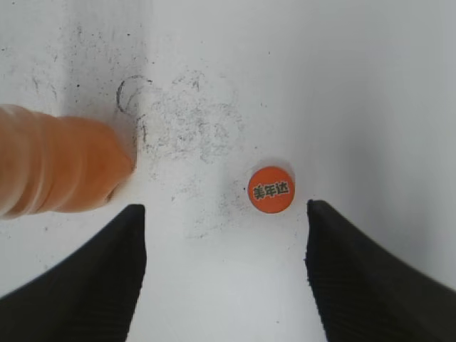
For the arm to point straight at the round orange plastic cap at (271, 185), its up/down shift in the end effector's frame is 1.2 inches down.
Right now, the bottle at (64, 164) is 3.8 inches from the gripper tips.
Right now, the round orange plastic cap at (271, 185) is 3.8 inches from the gripper tips.
